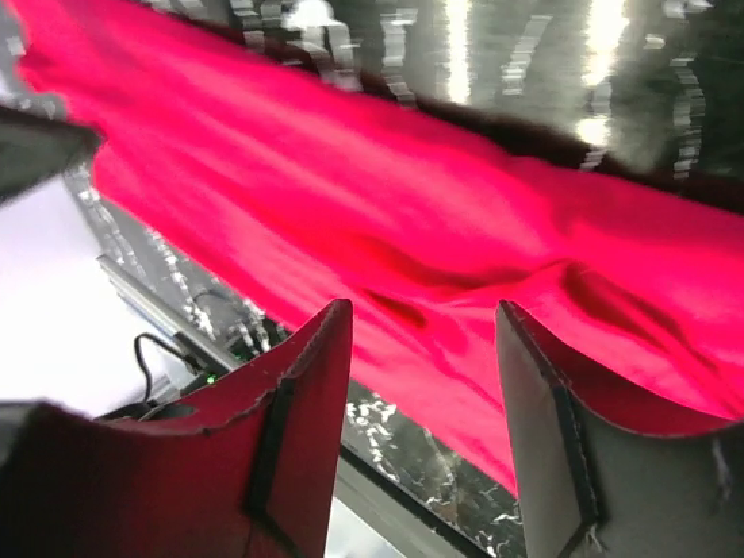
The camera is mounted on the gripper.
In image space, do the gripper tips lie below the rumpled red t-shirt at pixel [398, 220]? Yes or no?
Yes
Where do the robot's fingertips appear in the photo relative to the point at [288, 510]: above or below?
Above
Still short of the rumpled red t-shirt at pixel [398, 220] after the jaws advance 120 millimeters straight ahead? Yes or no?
No
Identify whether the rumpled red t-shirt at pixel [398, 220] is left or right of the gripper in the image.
Left!
